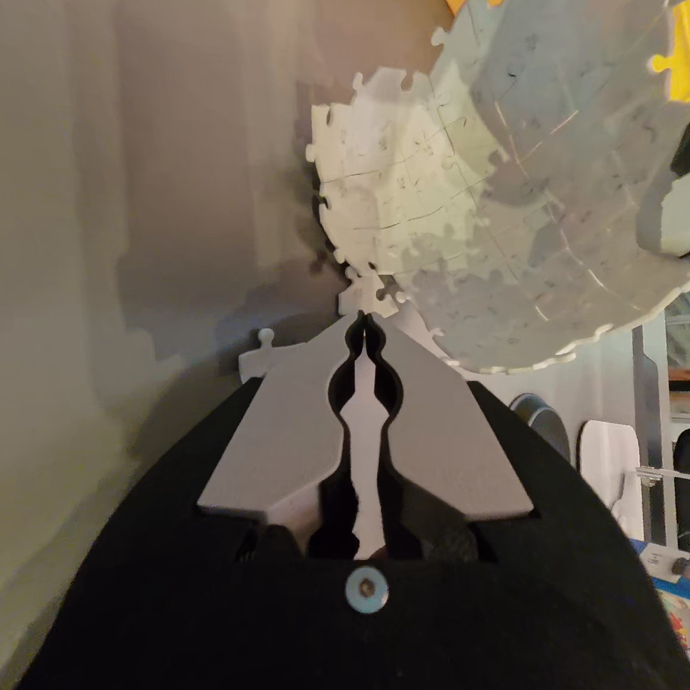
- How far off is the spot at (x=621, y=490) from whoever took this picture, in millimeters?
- 334 millimeters.
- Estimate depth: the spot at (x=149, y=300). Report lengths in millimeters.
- 111 millimeters.
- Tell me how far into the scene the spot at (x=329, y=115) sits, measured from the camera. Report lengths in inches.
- 5.4 inches.
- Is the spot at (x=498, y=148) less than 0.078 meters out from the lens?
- No.
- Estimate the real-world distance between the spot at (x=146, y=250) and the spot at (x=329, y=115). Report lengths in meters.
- 0.085 meters.
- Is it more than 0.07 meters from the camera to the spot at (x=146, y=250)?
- Yes.
